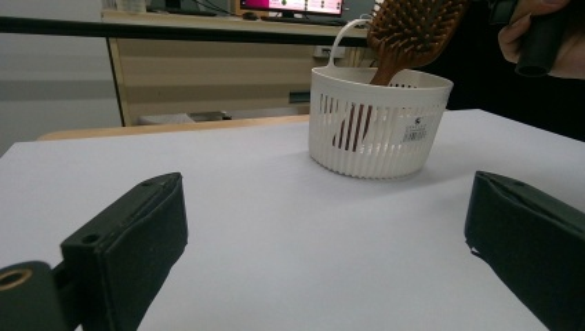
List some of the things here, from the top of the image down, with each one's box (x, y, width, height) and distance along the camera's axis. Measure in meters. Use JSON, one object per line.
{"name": "brown wooden hairbrush", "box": [367, 0, 103, 86], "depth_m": 0.307}
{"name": "white plastic basket", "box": [309, 57, 144, 122], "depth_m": 0.301}

